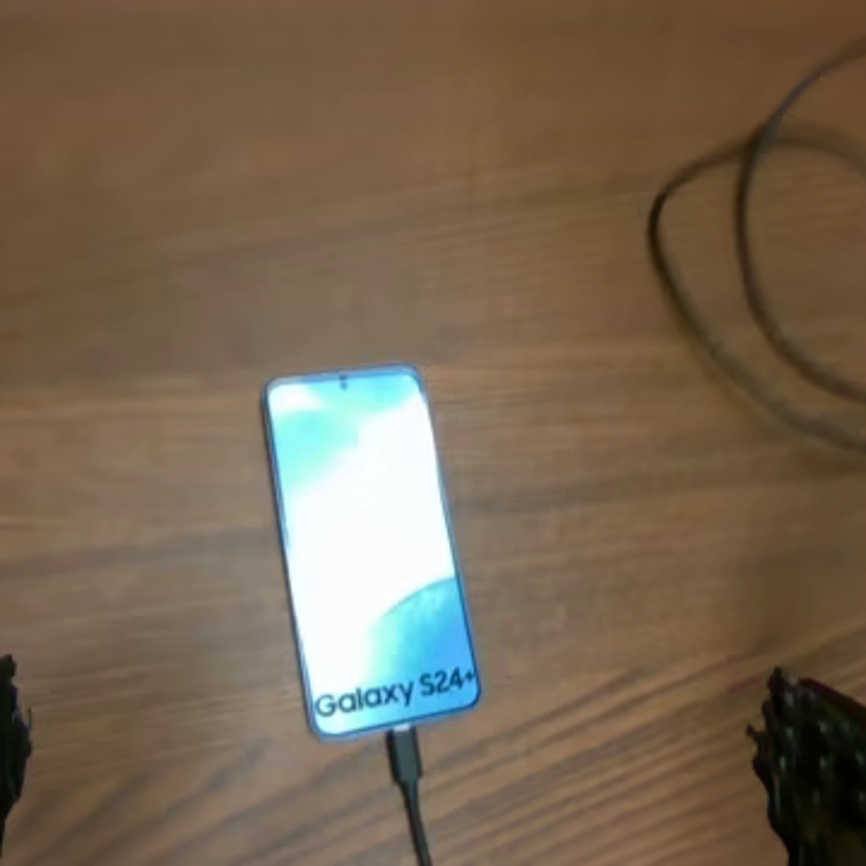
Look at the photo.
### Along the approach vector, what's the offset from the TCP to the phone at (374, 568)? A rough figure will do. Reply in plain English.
The gripper's remaining advance to be level with the phone at (374, 568) is 0.21 m.

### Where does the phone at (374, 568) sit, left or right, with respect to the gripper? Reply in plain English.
Relative to my fingers, the phone at (374, 568) is on my left.

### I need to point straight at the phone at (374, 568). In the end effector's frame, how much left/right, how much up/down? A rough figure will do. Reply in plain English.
In the end effector's frame, pointing the fingers straight at the phone at (374, 568) calls for a shift of 0.01 m left and 0.13 m down.

